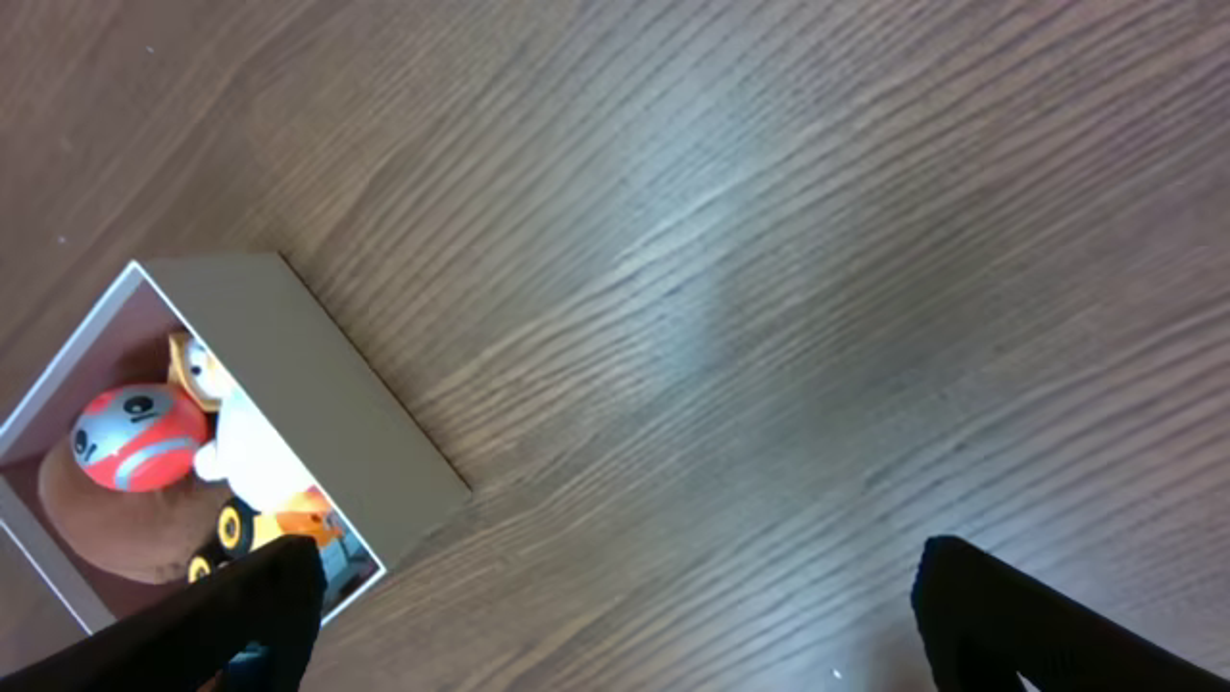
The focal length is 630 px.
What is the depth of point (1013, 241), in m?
0.28
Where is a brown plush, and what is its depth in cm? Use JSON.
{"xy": [135, 531], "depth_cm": 34.9}
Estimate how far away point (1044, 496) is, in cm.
29.8
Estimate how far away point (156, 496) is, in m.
0.35
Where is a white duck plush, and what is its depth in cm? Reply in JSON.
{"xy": [250, 460], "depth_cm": 32.7}
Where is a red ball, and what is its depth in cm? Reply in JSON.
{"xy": [143, 425], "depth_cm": 32.5}
